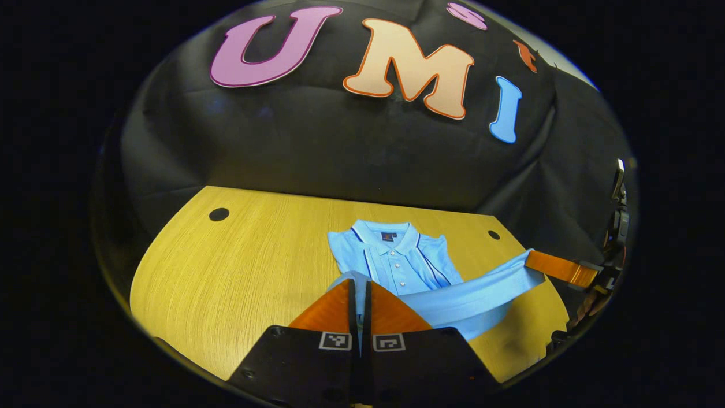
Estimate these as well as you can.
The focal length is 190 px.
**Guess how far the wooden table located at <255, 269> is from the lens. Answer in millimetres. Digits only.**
252

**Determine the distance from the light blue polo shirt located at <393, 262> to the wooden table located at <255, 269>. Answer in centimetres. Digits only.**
24.5

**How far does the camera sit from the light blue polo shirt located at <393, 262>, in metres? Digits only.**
0.322

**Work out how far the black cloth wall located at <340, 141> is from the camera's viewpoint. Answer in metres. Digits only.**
0.401

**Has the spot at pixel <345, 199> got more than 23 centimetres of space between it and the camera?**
yes

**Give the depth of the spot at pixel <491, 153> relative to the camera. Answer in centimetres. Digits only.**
45.8

